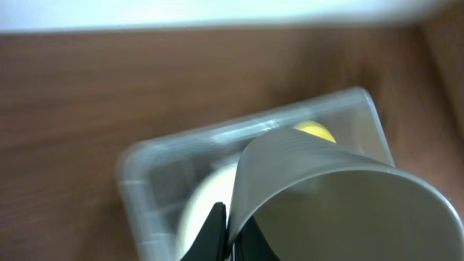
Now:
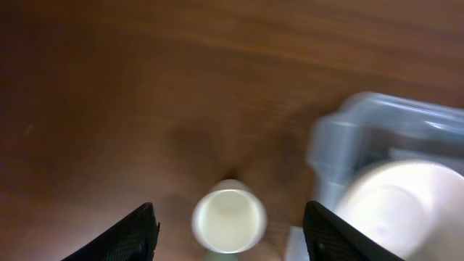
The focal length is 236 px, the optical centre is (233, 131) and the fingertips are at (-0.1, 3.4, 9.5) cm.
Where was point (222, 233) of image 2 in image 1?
out of view
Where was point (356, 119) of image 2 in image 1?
[136, 174]
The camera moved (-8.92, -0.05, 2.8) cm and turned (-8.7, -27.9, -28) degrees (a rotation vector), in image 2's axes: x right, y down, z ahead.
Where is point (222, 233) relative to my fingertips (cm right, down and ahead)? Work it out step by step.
Same point in image 1: out of view, so can't triangulate
Depth by eye ≈ 27.9 cm
Right of the camera = (x - centre x) × depth / focal length = (222 - 233) × 27.9 / 236 = -1.3 cm
Down from the camera = (y - centre y) × depth / focal length = (233 - 131) × 27.9 / 236 = 12.1 cm
From the fingertips = (right, down, depth) - fingertips = (-1.3, 12.1, 27.9) - (-0.1, 3.4, 9.5) = (-1.2, 8.7, 18.4) cm
Would the fingertips close on that exact spot? no
